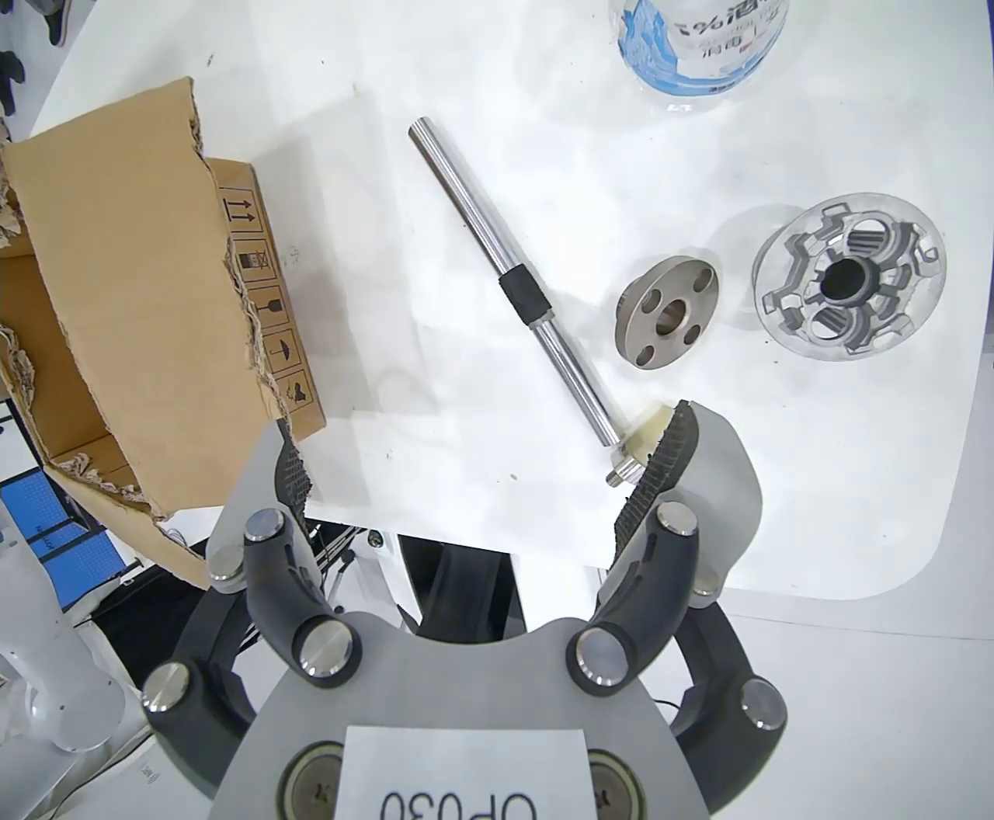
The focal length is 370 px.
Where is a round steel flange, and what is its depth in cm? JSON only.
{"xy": [666, 313], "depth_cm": 17.7}
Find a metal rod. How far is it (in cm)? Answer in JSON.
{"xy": [514, 289], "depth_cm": 22.3}
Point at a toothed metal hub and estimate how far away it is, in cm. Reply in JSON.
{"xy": [849, 278], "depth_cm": 11.4}
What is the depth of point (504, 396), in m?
0.273
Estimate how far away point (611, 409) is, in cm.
23.9
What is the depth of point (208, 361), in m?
0.205
